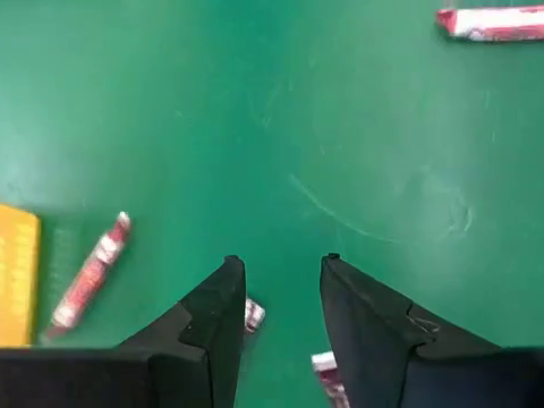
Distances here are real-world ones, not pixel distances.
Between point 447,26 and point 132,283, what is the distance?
22.3 cm

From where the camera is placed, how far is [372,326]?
7.1 centimetres

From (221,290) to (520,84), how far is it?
0.184 m

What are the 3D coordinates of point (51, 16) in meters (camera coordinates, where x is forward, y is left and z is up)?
(0.254, 0.159, 0.135)

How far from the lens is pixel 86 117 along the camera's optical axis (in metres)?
0.237

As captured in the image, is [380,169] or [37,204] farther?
[37,204]

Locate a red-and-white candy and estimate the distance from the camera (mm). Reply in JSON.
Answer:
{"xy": [91, 275], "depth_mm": 213}

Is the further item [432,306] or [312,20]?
[312,20]

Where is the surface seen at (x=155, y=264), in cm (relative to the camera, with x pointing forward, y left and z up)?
(21.5, 7.0, -3.6)

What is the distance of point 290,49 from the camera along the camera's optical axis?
212mm

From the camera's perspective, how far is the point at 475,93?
0.188 m

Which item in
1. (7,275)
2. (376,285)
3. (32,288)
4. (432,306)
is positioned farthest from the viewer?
(32,288)

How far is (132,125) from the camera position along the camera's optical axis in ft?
0.752

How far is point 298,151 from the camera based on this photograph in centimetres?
20.4

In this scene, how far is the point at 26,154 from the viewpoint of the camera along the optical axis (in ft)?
0.804

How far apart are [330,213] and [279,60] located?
93 millimetres

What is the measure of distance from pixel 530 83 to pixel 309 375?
18.1cm

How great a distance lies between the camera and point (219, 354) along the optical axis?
0.216 feet
